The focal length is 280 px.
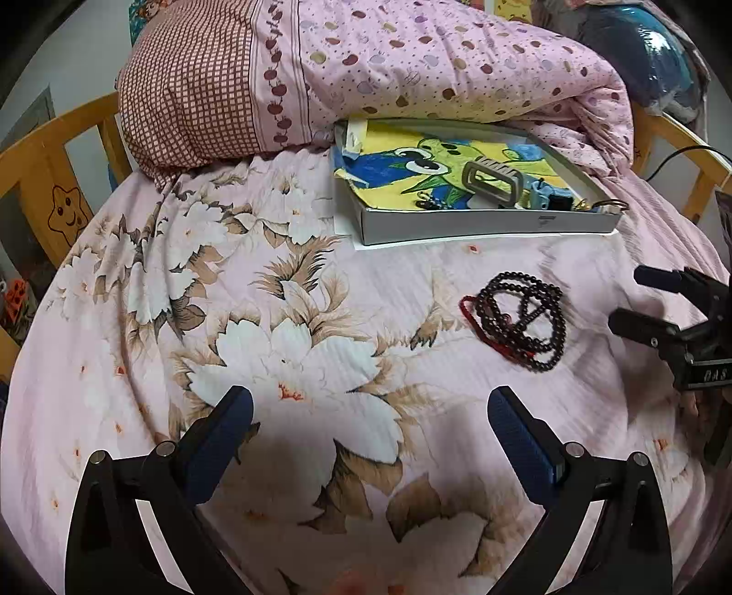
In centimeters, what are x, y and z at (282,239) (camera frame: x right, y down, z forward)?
(-7.1, -5.8, 22.3)

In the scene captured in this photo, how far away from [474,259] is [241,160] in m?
0.350

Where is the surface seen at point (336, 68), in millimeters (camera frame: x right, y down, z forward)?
(-36, -279, 237)

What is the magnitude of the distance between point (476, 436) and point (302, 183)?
0.291 m

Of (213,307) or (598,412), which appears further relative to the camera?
(213,307)

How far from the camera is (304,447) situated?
0.125 meters

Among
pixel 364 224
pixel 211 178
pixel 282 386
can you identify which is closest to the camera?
pixel 282 386

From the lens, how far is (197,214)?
25.7cm

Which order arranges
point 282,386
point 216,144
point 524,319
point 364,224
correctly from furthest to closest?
point 216,144
point 364,224
point 524,319
point 282,386

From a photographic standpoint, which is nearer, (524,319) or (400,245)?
(524,319)

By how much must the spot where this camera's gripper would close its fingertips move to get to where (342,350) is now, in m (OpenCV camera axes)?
(-0.014, -0.011, 0.030)

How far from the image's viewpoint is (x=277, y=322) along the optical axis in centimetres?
17.2

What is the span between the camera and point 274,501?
106 mm

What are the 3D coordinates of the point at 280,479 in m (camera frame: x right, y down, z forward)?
(-0.042, 0.083, 0.114)

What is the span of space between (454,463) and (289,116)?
37.6 cm

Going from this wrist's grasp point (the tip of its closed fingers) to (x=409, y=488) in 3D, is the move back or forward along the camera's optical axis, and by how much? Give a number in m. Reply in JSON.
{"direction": "back", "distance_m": 0.019}

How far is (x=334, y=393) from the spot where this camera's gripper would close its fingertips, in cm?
2.4

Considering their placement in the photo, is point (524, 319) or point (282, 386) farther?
point (524, 319)

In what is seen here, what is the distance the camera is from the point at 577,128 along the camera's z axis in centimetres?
33.6

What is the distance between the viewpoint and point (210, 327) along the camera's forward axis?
0.167 metres

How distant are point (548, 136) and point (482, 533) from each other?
55.2 cm

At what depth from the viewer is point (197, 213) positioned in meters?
0.259

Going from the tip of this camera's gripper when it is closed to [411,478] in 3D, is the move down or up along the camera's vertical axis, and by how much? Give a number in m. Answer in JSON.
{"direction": "down", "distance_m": 0.046}

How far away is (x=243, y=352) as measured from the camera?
158 millimetres

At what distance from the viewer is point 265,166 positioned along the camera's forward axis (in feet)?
1.048

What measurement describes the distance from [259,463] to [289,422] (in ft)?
0.093
